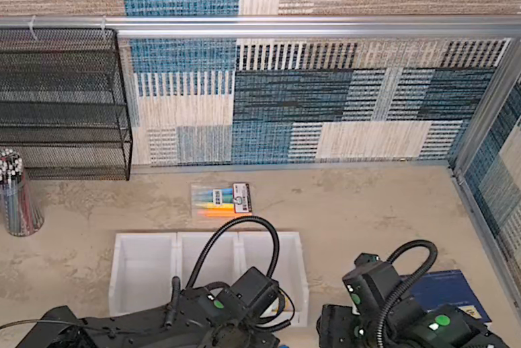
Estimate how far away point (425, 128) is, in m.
1.191
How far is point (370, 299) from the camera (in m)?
0.641
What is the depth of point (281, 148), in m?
1.240
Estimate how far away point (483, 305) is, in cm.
97.6
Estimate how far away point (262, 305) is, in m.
0.733
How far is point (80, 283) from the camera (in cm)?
103.4
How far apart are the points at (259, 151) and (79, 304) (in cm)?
56.1
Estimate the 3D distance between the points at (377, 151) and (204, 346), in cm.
80.6
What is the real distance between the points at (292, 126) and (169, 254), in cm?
44.3
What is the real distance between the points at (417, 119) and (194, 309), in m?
0.813
